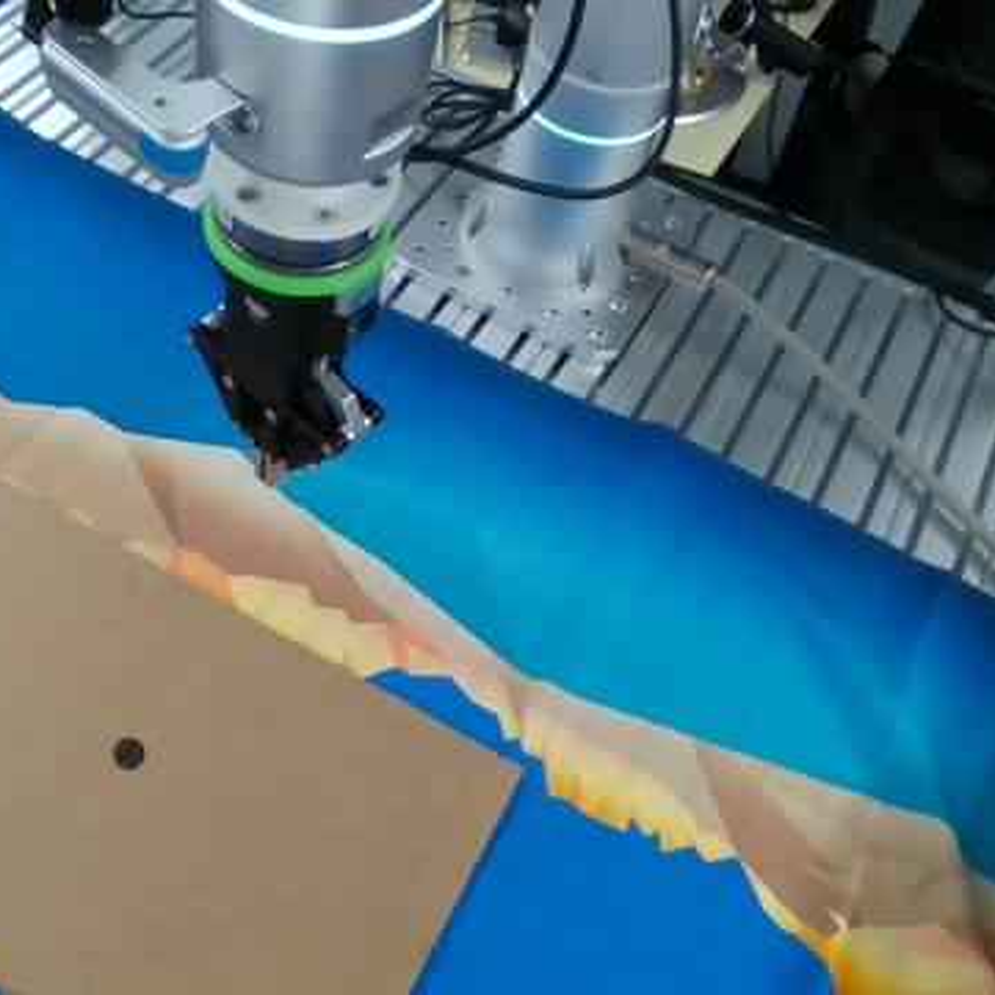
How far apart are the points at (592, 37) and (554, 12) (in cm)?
4.2
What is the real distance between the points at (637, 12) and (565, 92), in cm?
8.7
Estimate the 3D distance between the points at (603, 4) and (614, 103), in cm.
8.1
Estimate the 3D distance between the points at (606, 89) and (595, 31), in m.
0.048
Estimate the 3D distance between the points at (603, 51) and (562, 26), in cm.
3.9
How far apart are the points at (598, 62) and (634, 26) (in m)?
0.039
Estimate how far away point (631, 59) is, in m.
0.956
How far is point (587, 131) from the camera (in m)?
1.010
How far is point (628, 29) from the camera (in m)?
0.938
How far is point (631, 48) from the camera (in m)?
0.949
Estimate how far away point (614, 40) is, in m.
0.946
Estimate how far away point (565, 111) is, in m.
1.005
